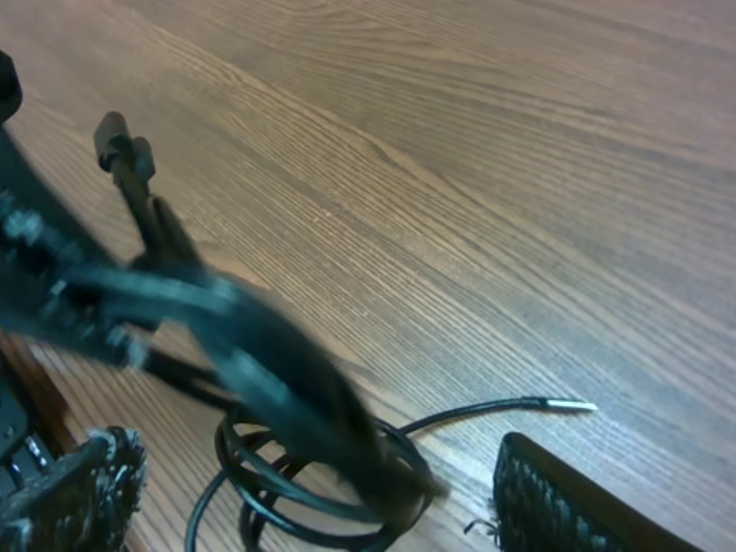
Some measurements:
From the lens, the spot at [5, 459] is about 36cm away.
As far as I can tell, the spot at [423, 275] is 38cm from the camera.
The spot at [354, 88] is at a depth of 48cm.
